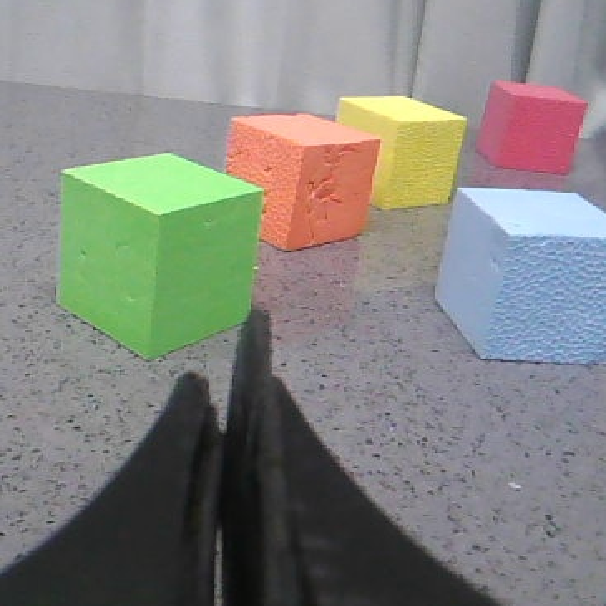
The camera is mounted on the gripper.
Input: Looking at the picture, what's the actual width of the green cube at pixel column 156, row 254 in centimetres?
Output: 8.2
